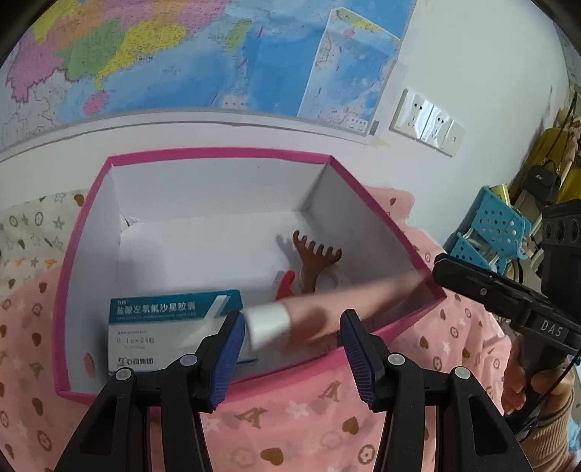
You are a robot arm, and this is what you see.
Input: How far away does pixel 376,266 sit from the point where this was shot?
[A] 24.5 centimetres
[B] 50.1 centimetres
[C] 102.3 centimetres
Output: [A] 24.5 centimetres
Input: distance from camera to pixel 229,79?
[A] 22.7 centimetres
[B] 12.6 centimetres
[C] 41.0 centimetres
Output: [A] 22.7 centimetres
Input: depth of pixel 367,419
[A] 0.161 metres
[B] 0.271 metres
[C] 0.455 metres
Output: [A] 0.161 metres
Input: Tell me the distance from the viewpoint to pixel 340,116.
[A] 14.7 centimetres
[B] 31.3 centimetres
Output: [B] 31.3 centimetres
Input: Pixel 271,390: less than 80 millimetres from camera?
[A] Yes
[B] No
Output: [B] No
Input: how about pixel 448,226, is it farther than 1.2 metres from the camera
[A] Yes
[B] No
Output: [B] No
